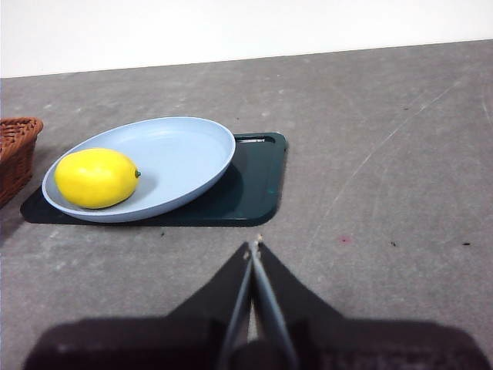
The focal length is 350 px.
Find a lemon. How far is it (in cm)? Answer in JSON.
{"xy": [96, 178], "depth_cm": 31.1}
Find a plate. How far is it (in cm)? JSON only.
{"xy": [186, 149], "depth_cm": 41.4}
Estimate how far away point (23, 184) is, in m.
0.41
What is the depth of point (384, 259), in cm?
26.4
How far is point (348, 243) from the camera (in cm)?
28.2
